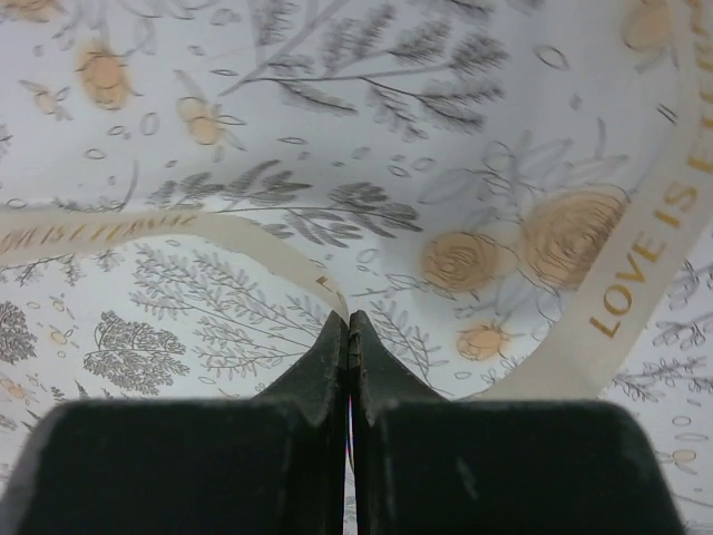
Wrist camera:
Question: The ribbon at (641, 239) vs the spot at (22, 251): is the first one nearer the camera? Return a boolean.
Answer: true

Question: Is the gap between the camera and the spot at (607, 338) smaller than 75 mm? Return a boolean.
Answer: false

Question: Can you tell how far the spot at (430, 178) is from the camera? I need it in mm.
Answer: 148 mm

